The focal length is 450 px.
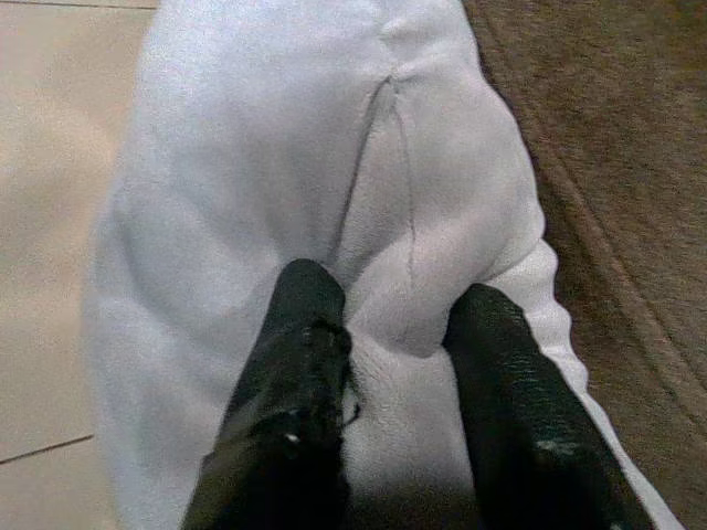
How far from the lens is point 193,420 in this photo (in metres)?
0.099

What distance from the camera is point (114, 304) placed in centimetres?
11.6

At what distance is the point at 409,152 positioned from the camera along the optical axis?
0.085m

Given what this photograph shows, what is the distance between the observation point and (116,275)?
4.58 inches

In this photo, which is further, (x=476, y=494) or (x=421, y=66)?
(x=421, y=66)

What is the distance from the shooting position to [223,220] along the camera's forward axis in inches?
3.92

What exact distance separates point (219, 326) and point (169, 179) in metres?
0.037

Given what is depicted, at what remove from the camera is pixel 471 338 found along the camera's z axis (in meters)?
0.077

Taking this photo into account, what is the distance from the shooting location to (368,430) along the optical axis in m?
0.069

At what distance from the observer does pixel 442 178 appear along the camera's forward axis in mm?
86

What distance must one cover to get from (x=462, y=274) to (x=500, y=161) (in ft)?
0.090

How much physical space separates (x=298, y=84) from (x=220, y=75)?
0.022m

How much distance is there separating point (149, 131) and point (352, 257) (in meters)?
0.062

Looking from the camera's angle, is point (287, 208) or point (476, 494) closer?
point (476, 494)

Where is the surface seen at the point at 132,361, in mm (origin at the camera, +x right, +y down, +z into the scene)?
(-54, 24, 109)

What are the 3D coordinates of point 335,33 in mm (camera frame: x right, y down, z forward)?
(-4, -46, 90)

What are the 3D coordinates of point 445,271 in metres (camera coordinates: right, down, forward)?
(0.016, 0.002, 0.082)

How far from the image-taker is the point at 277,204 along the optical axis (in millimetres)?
94

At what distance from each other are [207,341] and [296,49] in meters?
0.066

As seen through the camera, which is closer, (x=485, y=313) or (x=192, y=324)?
(x=485, y=313)

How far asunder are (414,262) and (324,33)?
50 mm
